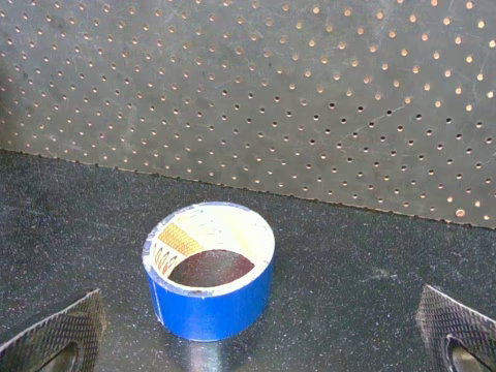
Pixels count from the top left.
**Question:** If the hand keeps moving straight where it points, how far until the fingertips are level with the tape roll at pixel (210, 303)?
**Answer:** Roughly 7.2 cm.

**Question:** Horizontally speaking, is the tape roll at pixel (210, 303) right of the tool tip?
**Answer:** No.

